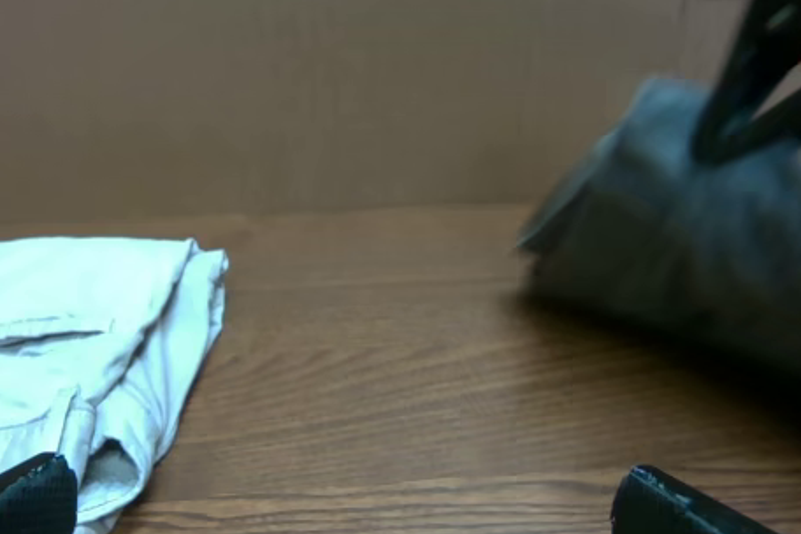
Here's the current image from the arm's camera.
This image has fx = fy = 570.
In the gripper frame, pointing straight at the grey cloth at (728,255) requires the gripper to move down.
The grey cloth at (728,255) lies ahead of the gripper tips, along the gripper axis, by 0.212 metres.
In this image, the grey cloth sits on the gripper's right.
